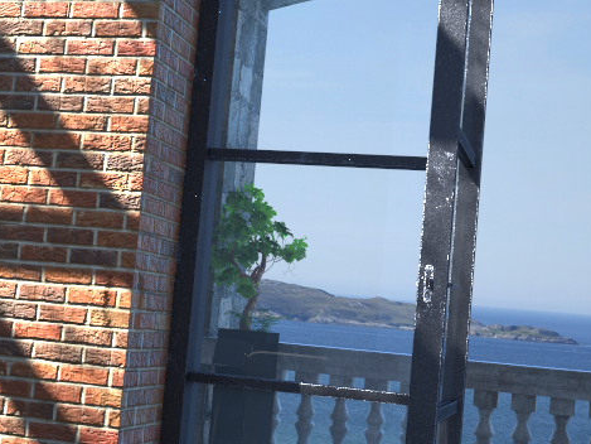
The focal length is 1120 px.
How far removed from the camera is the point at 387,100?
406 cm

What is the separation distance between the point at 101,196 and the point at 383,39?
1.18 meters

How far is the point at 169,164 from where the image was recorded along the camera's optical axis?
157 inches

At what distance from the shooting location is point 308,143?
4.11 m

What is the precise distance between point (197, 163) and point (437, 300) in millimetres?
1340

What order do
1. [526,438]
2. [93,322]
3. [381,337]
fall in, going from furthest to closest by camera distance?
1. [526,438]
2. [381,337]
3. [93,322]

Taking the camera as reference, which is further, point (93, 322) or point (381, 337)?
point (381, 337)

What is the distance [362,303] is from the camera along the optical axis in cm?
400

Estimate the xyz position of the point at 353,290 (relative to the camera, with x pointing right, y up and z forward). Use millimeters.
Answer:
(206, -247, 4014)

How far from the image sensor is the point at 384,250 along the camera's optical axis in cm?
400

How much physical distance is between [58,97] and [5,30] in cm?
33

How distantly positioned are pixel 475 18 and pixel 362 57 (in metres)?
0.49

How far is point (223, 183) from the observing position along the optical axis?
4.18m

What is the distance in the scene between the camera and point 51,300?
12.4 feet

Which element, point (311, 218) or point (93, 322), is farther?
point (311, 218)

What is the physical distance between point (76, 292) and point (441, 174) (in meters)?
1.36

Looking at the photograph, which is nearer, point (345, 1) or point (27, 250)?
point (27, 250)

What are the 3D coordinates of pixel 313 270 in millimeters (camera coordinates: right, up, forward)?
(63, -177, 4058)

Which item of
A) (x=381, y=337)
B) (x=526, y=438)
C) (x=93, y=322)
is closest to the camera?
(x=93, y=322)

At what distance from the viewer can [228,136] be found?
4191 mm

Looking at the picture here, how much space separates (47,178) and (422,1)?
149cm

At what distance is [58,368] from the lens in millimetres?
3740

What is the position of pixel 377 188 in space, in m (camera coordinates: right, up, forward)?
(0.29, 0.12, 4.03)
